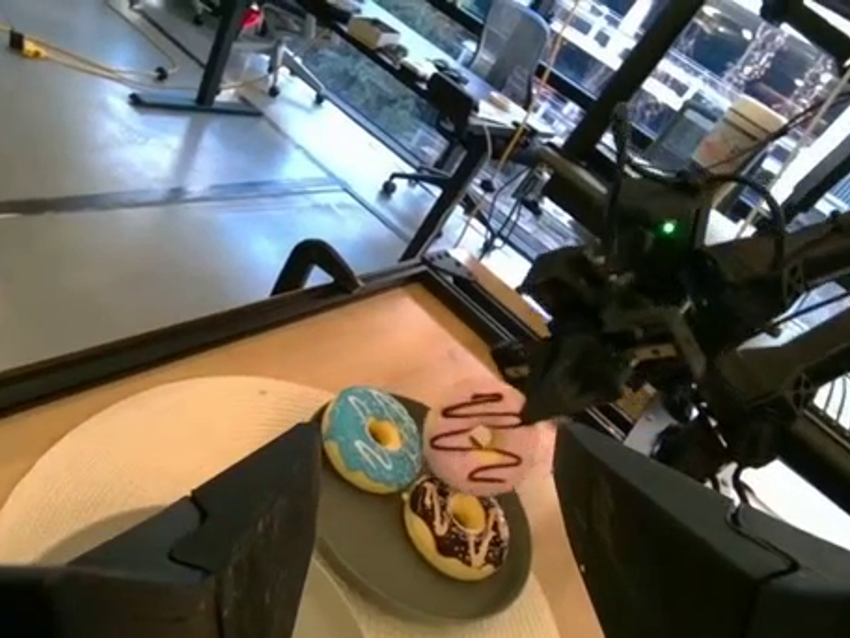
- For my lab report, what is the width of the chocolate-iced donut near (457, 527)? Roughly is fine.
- about 79 mm
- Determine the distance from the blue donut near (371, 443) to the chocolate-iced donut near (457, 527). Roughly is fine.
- about 84 mm
